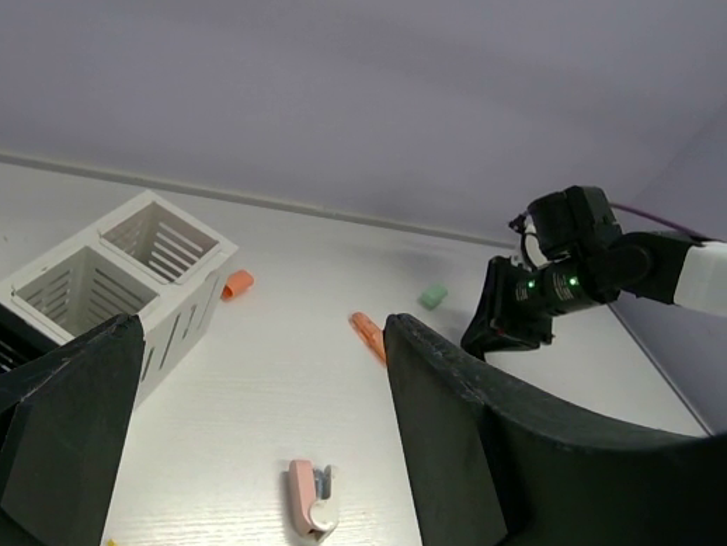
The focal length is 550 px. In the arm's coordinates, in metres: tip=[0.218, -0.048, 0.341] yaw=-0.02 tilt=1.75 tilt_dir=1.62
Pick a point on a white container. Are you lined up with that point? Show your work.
White container: pixel (103, 277)
Spot straight below the gripper: below the picture
Offset right in the picture ≈ -0.075 m
Offset up in the picture ≈ 0.234 m
Picture right, in the arm's axes = (cos(yaw), sin(yaw)) = (cos(-0.02), sin(-0.02)) = (1.000, -0.020)
Picture up, in the arm's axes = (-sin(yaw), cos(yaw)) = (0.020, 1.000)
Move = offset right · picture right + offset up · picture up = -0.075 · (1.000, -0.020) + 0.234 · (0.020, 1.000) = (-0.070, 0.236) m
Goal = tip + move = (0.218, -0.048) + (-0.070, 0.236) = (0.148, 0.188) m
Distance to move = √((-0.070)² + 0.236²) = 0.246 m
Lined up (within 0.02 m)? 0.246 ≥ 0.02, so no
